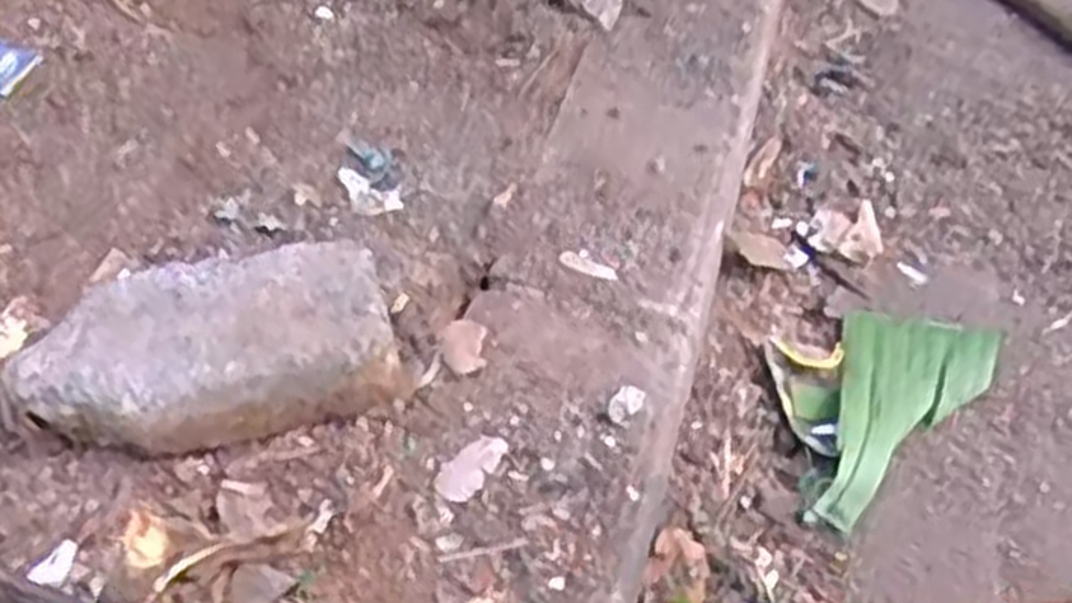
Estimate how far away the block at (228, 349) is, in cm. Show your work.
Endpoints: (7, 392), (389, 316)
Physical size ≈ 22.6 cm
Apparent size = √((389 - 7)² + (392 - 316)²) = 389 px
Focal length ≈ 1160 px
Distance from the camera = focal length · physical size / apparent size = 1160 · 22.6 / 389 = 67.4 cm
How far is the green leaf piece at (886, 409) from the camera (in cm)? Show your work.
Endpoints: (886, 314), (845, 534)
Physical size ≈ 16.5 cm
Apparent size = √((886 - 845)² + (534 - 314)²) = 224 px
Distance from the camera = focal length · physical size / apparent size = 1160 · 16.5 / 224 = 85.4 cm
